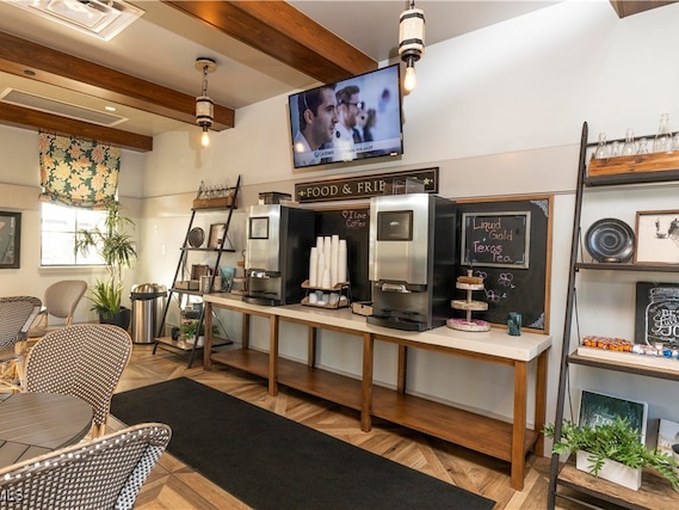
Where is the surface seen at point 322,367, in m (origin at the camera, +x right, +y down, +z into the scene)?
(-0.17, 1.10, 3.89)

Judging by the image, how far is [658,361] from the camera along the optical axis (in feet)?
6.66

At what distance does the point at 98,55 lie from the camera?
11.3 ft

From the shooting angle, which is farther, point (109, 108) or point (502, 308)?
point (109, 108)

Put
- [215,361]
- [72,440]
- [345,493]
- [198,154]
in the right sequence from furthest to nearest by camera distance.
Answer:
[198,154], [215,361], [345,493], [72,440]

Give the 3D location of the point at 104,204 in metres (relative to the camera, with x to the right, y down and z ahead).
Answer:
(-3.59, -0.76, 5.91)

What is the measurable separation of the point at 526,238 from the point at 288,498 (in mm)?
2182

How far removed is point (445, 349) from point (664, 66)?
204 cm

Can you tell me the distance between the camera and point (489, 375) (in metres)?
2.90

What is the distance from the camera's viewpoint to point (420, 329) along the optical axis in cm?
261

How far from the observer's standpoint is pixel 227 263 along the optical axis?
192 inches

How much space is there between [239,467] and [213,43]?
314cm

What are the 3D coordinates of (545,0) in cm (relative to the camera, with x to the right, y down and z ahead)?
(133, -164, 261)

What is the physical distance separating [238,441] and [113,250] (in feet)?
13.8

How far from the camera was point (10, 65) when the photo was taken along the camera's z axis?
3180 mm

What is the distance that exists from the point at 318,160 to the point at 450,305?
1.82m

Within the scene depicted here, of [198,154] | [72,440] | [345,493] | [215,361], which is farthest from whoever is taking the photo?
[198,154]

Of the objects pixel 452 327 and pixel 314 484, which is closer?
pixel 314 484

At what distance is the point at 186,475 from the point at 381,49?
132 inches

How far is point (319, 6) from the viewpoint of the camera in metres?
2.71

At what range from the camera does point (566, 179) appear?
259cm

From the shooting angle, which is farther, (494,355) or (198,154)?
(198,154)

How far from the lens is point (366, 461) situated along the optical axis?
2.52 m
